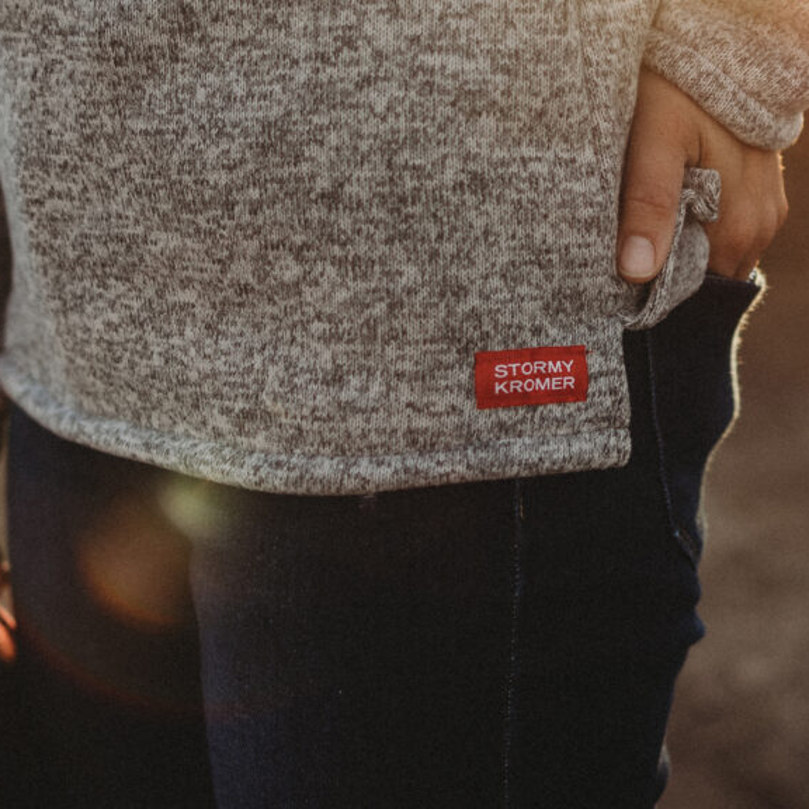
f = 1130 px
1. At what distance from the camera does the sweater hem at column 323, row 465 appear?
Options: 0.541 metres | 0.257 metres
0.541 metres
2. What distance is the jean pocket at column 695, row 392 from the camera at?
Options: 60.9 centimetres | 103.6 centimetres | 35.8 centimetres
60.9 centimetres
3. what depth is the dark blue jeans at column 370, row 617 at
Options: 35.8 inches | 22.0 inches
22.0 inches
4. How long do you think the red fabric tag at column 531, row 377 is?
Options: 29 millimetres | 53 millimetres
53 millimetres
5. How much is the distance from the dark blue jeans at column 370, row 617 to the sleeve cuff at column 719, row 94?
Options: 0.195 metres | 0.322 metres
0.322 metres
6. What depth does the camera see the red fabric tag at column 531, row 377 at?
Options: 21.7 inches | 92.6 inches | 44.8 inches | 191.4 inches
21.7 inches
